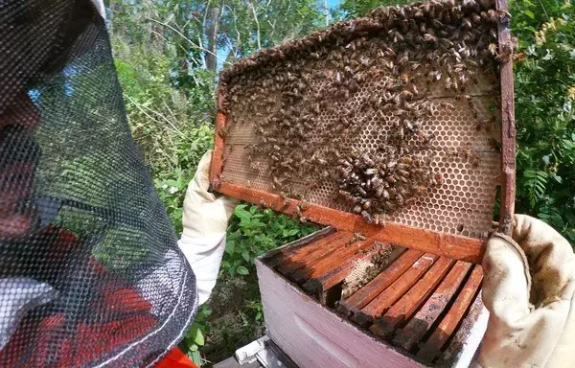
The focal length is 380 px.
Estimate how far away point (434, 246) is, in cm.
48.8
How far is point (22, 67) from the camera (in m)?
0.39
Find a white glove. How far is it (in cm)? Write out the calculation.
Position in the image: (205, 229)
Endpoints: (203, 302), (209, 150)
Size in the image = sqrt((209 - 203)^2 + (302 - 150)^2) = 152 px
True size: about 30.7 cm
Depth = focal length * true size / size in the image = 380 * 30.7 / 152 = 76.8 cm
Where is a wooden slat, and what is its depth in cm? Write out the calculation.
Position in the image: (370, 230)
Endpoints: (215, 188), (481, 255)
Size in the image = sqrt((481 - 215)^2 + (255 - 188)^2) = 274 px
True size: about 37.3 cm
Depth = focal length * true size / size in the image = 380 * 37.3 / 274 = 51.7 cm
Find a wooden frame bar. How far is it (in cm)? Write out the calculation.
Position in the image: (347, 268)
Endpoints: (305, 288), (404, 248)
Size in the image = sqrt((404 - 305)^2 + (288 - 248)^2) = 107 px
True size: about 22.1 cm
Depth = focal length * true size / size in the image = 380 * 22.1 / 107 = 78.5 cm
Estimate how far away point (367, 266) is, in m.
0.85
